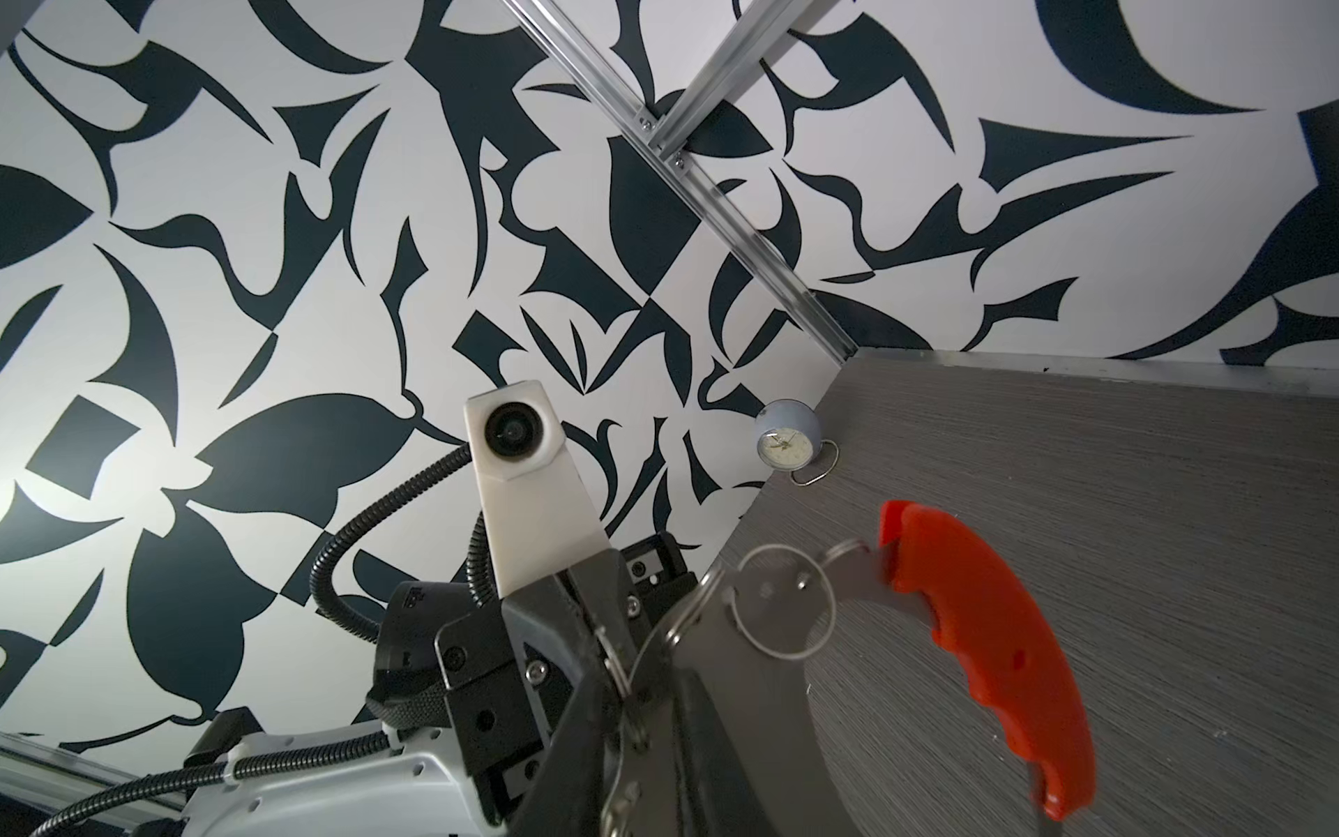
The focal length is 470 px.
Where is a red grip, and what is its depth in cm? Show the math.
Location: (992, 629)
Endpoints: (963, 669), (1042, 616)
Size in the image = sqrt((1042 - 963)**2 + (669 - 616)**2) = 95 px
Real size ~ 2.4 cm
Distance from the camera = focal length * real size / size in the image = 470 * 2.4 / 95 = 11.9 cm
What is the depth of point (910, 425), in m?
0.552
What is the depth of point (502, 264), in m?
0.615
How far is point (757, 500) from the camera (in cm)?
69.4
